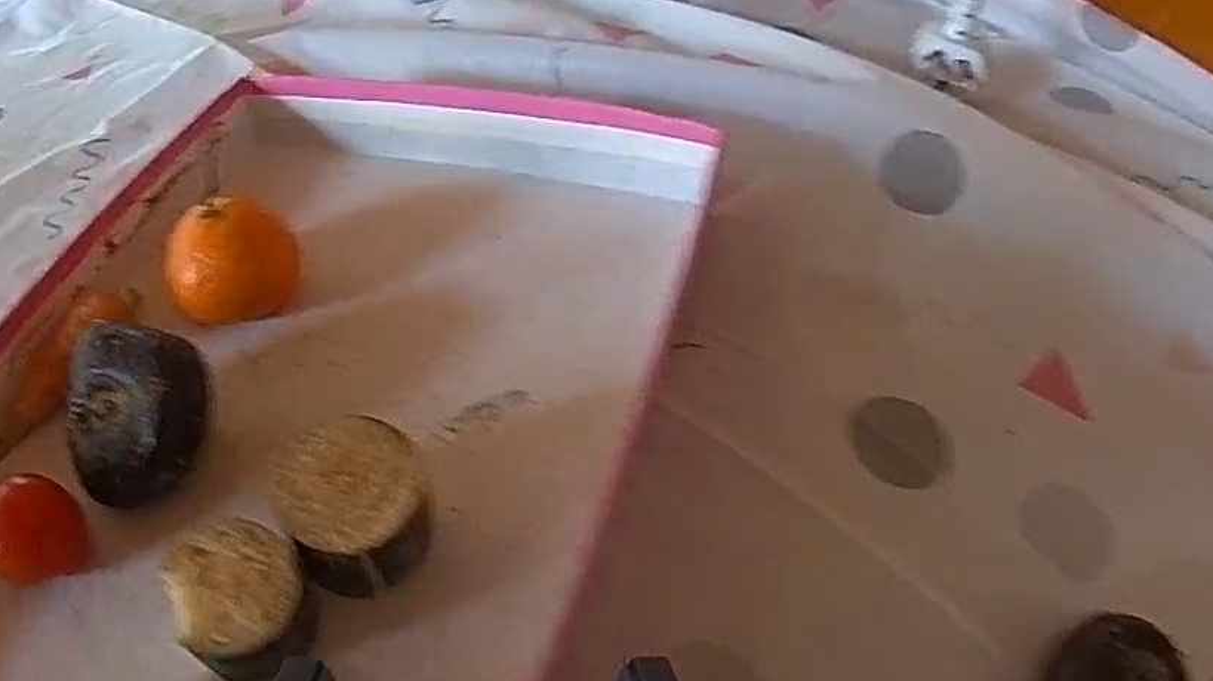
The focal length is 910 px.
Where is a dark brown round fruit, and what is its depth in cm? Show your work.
Position in the image: (142, 390)
Opposite edges: (129, 507), (145, 326)
Apparent size = √((145 - 129)² + (507 - 326)²) = 182 px
Actual size ≈ 4.8 cm
Distance from the camera = focal length · actual size / apparent size = 910 · 4.8 / 182 = 24.0 cm
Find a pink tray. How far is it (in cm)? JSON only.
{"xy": [496, 250], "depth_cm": 28.6}
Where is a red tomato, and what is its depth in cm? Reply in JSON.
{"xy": [28, 524], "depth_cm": 21.2}
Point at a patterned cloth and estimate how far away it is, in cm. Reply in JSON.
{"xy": [1073, 344], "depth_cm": 24.5}
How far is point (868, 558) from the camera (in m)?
0.21
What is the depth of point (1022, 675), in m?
0.19
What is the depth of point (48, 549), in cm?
21.4
